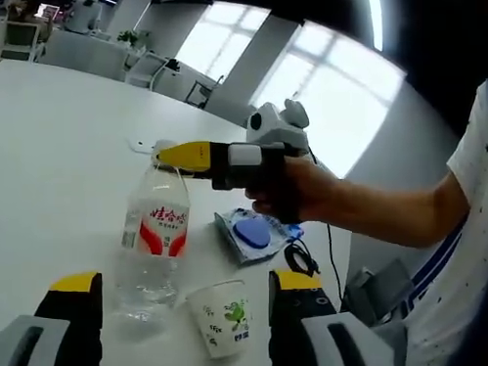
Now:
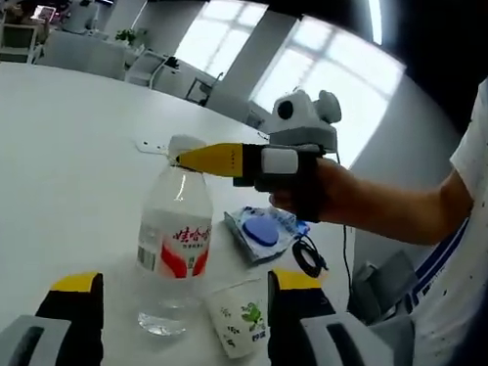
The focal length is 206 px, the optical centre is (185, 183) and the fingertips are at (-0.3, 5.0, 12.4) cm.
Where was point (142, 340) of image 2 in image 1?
[126, 335]
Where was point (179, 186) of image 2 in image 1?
[162, 182]
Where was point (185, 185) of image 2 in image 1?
[168, 181]
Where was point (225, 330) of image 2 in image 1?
[208, 329]
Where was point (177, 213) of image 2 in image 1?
[157, 200]
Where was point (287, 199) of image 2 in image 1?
[264, 200]
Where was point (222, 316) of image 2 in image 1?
[205, 315]
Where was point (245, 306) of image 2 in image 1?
[229, 306]
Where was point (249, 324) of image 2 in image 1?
[232, 323]
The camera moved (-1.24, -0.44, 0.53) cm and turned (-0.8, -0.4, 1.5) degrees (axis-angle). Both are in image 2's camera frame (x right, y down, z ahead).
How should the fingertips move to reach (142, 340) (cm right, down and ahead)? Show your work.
In image 1: (126, 335)
Lens distortion: too large to triangulate
Depth: about 15.4 cm
Right of the camera: about -4.2 cm
Down from the camera: about 15.1 cm
From the fingertips = (right, down, depth) - fingertips = (-4.2, 15.1, 15.4) - (-0.3, 5.0, 12.4) = (-3.9, 10.1, 3.0) cm
Between the fingers? no
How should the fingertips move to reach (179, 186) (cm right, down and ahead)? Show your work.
In image 1: (162, 182)
Lens distortion: small
Corrected for the turn = (162, 182) rotated by (0.8, 0.4, -1.5) degrees = (163, 180)
Disparity in x = 163 - 179 = -16 px
Pixels from centre = 163 - 185 = -22 px
Depth = (focal length * move right - pixels from centre * move ahead) / disparity = (206 * (-1.24) - (-22) * 0.53) / (-16) = (-255.44 - (-11.66)) / (-16) = -243.78 / (-16) = 15.2 cm
Right of the camera = (x - centre x) * depth / focal length = (179 - 185) * 15.2 / 206 = -0.4 cm
Down from the camera = (y - centre y) * depth / focal length = (186 - 183) * 15.2 / 206 = 0.2 cm
From the fingertips = (right, down, depth) - fingertips = (-0.4, 0.2, 15.2) - (-0.3, 5.0, 12.4) = (-0.1, -4.8, 2.8) cm
Between the fingers? no
